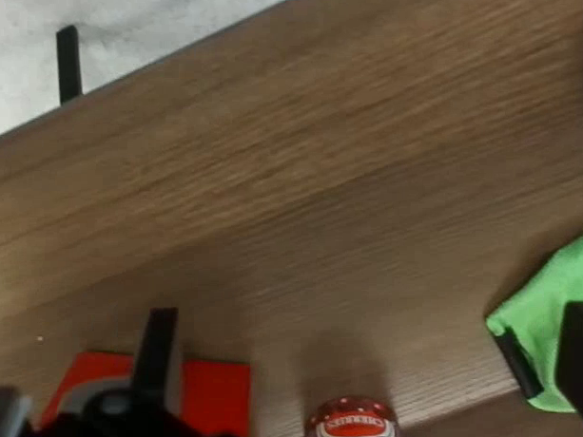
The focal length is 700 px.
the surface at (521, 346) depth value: 45 centimeters
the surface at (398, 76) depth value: 40 centimeters
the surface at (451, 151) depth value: 41 centimeters
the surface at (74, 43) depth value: 111 centimeters
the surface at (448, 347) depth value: 45 centimeters
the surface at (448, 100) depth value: 40 centimeters
